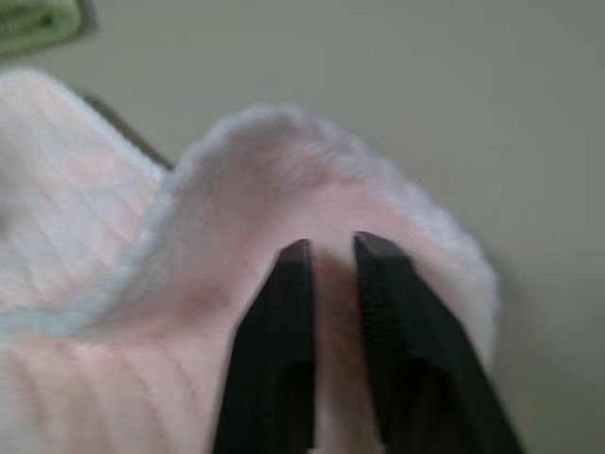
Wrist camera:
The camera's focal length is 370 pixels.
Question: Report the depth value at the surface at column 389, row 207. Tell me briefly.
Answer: Around 0.108 meters.

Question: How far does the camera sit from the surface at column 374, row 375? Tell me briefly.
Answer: Depth: 0.073 meters.

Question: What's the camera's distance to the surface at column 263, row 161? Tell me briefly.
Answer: Looks like 0.091 meters.

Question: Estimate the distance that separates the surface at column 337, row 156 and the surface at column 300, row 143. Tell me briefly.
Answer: Around 0.014 meters, point to point.

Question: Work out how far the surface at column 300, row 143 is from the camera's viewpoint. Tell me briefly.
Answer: Around 0.094 meters.

